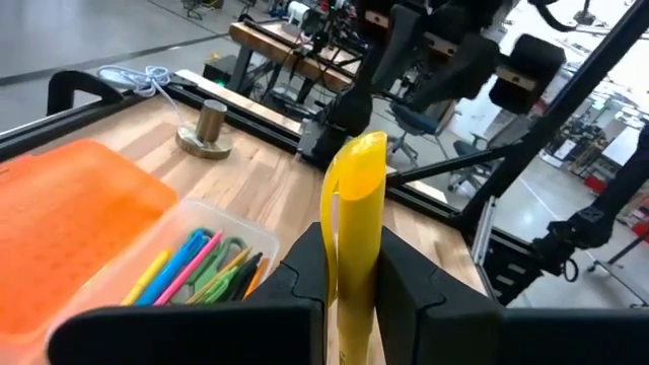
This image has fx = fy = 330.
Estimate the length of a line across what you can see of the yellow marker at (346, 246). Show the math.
Real size ≈ 1.5 cm
Edges: (323, 244), (379, 249)
Size in the image = √((379 − 323)² + (249 − 244)²) = 56 px
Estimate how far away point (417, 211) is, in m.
0.760
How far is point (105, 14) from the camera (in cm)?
342.9
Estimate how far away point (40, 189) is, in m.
0.345
